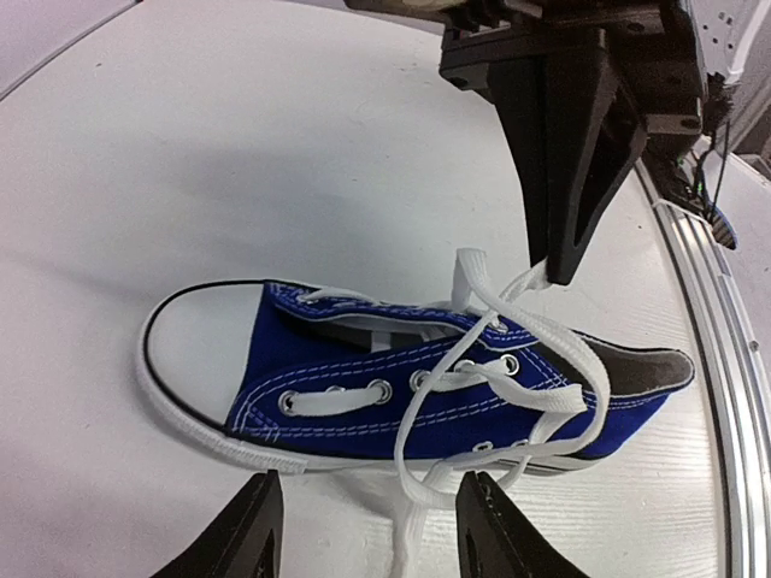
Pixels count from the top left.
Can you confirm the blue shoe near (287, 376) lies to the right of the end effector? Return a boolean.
false

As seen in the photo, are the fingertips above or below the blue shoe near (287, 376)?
below

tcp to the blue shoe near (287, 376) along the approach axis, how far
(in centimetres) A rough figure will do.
6

